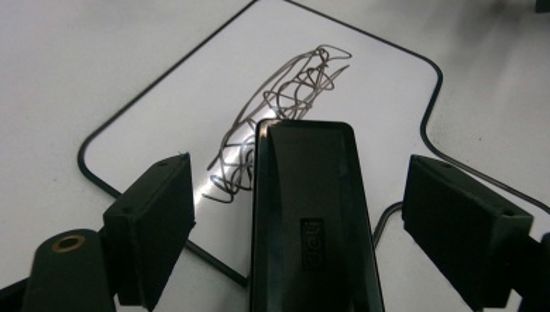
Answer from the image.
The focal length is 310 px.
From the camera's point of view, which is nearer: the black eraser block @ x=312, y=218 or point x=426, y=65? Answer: the black eraser block @ x=312, y=218
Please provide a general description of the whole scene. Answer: Two dark gripper fingers extend over a pale surface, with a black oblong object resembling an eraser between them. Beyond it is a tangle of dark scribbled lines, and a dark line with rounded corners outlines part of the surface around them.
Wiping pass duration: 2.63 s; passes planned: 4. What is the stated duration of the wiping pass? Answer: 2.63 s
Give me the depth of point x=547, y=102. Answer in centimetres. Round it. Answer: 22cm
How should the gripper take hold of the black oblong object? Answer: Grip it gently by its long sides.
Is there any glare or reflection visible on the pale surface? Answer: Yes, a bright patch of glare.
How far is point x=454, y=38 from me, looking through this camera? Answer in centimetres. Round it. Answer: 26cm
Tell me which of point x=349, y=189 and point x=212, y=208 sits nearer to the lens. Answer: point x=349, y=189
